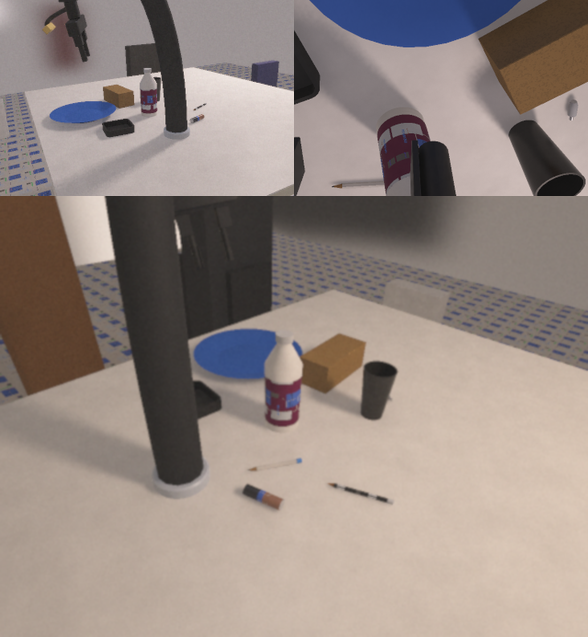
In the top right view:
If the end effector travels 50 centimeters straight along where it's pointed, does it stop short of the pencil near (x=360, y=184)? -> No
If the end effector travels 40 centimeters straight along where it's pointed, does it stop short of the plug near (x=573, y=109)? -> No
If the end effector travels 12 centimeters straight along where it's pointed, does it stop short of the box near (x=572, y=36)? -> Yes
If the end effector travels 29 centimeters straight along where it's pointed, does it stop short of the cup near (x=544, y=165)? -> No
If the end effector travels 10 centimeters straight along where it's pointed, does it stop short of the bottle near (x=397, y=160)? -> Yes
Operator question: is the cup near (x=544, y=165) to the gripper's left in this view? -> No
